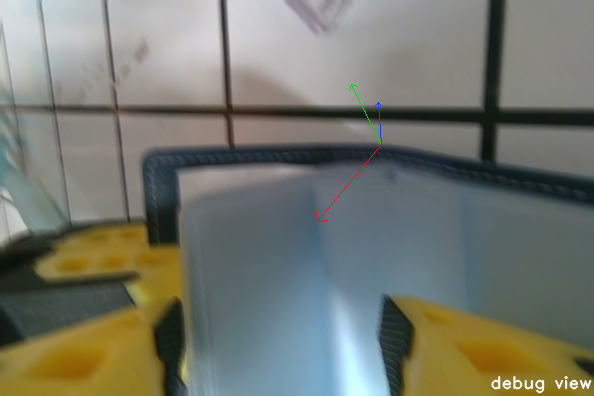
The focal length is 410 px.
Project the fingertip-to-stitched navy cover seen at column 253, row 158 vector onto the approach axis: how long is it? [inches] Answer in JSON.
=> {"value_in": 1.8}
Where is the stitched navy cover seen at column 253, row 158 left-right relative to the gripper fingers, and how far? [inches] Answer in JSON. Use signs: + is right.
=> {"right_in": -0.3}
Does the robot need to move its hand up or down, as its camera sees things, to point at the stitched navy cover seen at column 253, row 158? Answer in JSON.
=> {"value": "up"}
